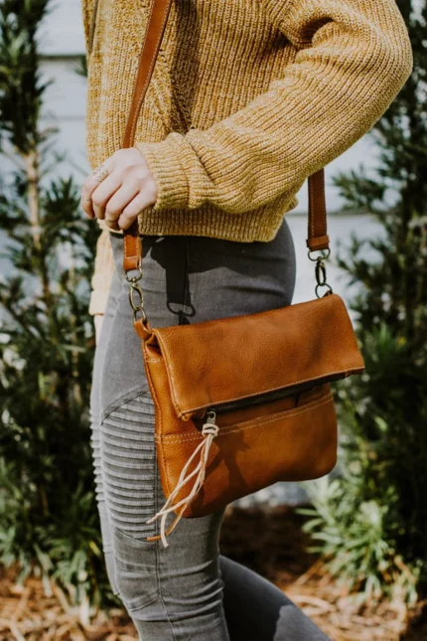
- depth to the leather tassel at (184, 480): 42.6 inches.
- distance camera to the leather bag flap at (258, 354): 46.0 inches.
- the leather bag flap at (258, 354) to the sweater cuff at (168, 170) dist: 9.7 inches.
- depth to point (347, 24): 43.2 inches.
- the leather tassel at (184, 480) → point (210, 327) length: 6.9 inches.
- point (269, 276) vs point (96, 199) nearer: Point (96, 199).
- the sweater cuff at (168, 170) range from camera: 41.5 inches.
- point (269, 276)–point (347, 24) distance: 12.0 inches.
